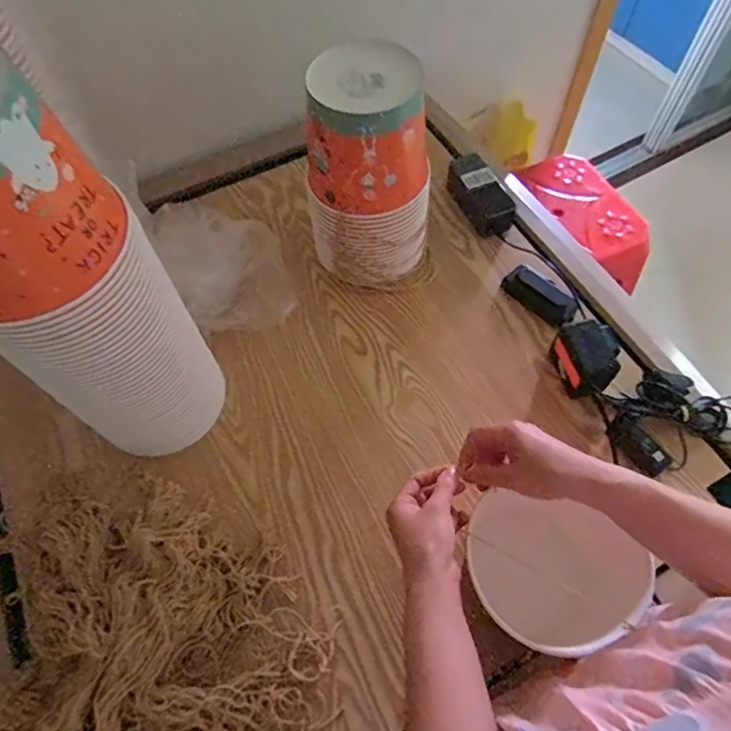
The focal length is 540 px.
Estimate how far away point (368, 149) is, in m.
0.63
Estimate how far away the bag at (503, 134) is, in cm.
118.2
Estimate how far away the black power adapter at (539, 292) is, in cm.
75.0
